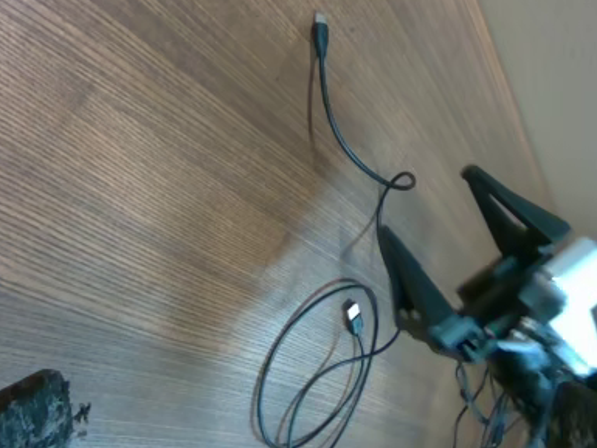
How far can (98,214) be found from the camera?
254 millimetres

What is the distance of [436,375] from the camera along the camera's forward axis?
614 millimetres

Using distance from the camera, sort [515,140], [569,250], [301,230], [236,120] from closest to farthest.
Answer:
[569,250], [236,120], [301,230], [515,140]

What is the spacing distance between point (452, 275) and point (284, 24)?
367 mm

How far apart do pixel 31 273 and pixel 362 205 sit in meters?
0.249

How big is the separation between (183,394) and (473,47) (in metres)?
0.394

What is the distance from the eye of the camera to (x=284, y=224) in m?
0.351

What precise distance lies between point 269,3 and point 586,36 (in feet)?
1.006

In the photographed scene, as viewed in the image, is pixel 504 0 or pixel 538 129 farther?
pixel 538 129

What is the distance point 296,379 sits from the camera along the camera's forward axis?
0.409 meters

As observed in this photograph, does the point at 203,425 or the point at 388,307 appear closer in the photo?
the point at 203,425

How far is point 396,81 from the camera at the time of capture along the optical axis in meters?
0.398

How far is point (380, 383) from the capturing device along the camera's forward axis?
1.693ft

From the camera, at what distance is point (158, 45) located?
0.253 m

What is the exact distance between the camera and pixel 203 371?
33.3 centimetres

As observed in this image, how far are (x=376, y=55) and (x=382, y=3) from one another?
0.118 ft

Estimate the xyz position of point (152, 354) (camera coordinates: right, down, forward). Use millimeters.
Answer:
(-86, 77, 300)

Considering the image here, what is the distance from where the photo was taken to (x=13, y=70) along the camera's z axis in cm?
21.1

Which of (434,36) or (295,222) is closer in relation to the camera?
(295,222)

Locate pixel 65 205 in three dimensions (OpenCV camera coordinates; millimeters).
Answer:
(-110, -9, 242)

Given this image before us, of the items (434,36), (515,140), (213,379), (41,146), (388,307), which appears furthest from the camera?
(515,140)

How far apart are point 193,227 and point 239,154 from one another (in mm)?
52

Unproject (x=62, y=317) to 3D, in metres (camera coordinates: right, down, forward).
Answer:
(-0.118, 0.047, 0.255)
